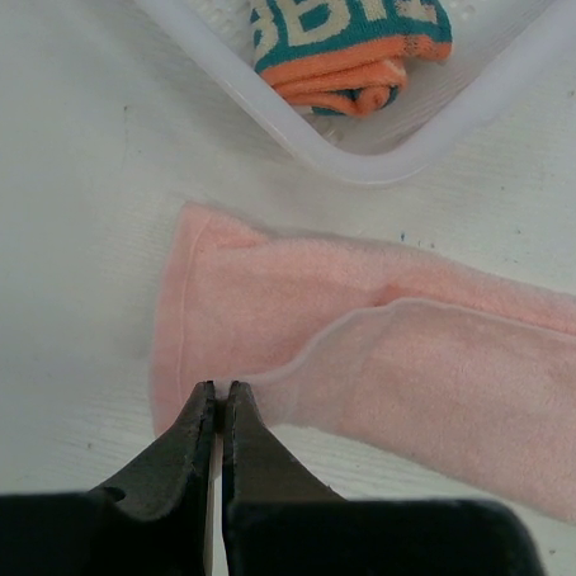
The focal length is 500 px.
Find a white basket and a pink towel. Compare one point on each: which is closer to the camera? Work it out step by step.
White basket: pixel (529, 31), depth ≈ 19.7 cm
Pink towel: pixel (513, 386), depth ≈ 27.6 cm
Compare the depths: 19.7 < 27.6
Closer: white basket
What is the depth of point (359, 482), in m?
0.29
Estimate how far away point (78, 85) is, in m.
0.30
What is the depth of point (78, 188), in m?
0.30
